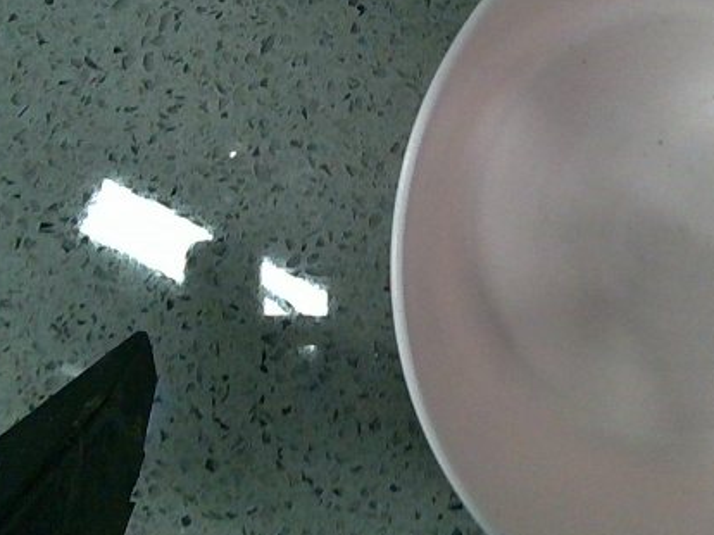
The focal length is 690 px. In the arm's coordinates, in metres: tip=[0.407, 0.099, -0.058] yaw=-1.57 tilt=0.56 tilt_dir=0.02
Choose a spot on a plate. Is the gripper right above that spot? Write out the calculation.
Plate: pixel (661, 157)
Going straight down, the gripper lands at: (422, 350)
Gap right in the picture ≈ 0.049 m
Gap up in the picture ≈ 0.032 m
Picture right, in the arm's axes = (cos(yaw), sin(yaw)) = (cos(-1.57), sin(-1.57)) = (0.001, -1.000)
Picture up, in the arm's axes = (-sin(yaw), cos(yaw)) = (1.000, 0.001)
Move = gap right × picture right + gap up × picture up = 0.049 × (0.001, -1.000) + 0.032 × (1.000, 0.001) = (0.032, -0.049) m
New position = tip + move = (0.407, 0.099) + (0.032, -0.049) = (0.439, 0.050) m
Length of the move = √(0.032² + (-0.049)²) = 0.059 m
Lined up (within 0.02 m)? 0.059 ≥ 0.02, so no
